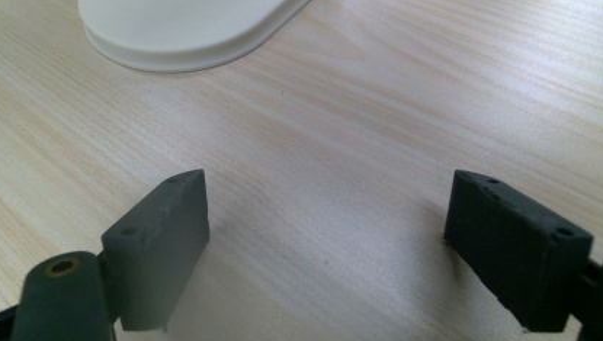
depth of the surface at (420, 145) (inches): 5
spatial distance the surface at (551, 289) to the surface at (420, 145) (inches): 3
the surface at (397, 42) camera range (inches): 6
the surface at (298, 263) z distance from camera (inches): 4
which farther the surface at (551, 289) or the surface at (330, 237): surface at (330, 237)
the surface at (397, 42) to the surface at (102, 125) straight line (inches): 5
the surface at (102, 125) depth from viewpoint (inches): 5
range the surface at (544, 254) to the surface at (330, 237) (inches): 2
